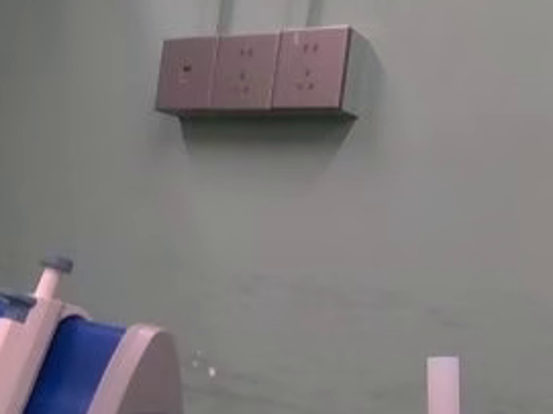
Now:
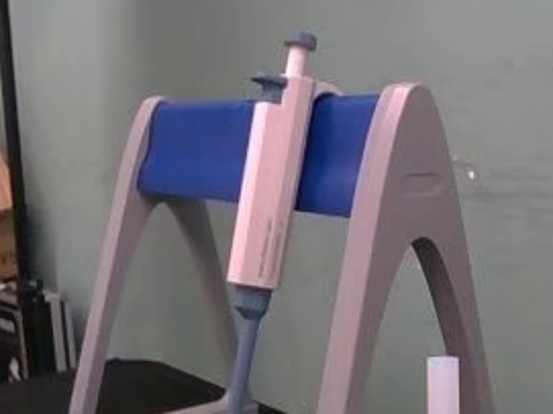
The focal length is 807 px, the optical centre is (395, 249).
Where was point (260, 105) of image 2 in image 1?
[2, 320]
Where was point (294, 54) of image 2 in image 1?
[48, 275]
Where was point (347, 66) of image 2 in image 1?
[110, 250]
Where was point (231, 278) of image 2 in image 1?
out of view
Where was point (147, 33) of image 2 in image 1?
out of view
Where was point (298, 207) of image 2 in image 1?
out of view
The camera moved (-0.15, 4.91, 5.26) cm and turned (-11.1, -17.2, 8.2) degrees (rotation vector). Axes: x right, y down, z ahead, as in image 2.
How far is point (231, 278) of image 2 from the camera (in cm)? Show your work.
Same point in image 1: out of view, so can't triangulate
Estimated depth ≈ 44.5 cm
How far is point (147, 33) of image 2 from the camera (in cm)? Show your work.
Same point in image 1: out of view, so can't triangulate
Estimated depth ≈ 135.1 cm
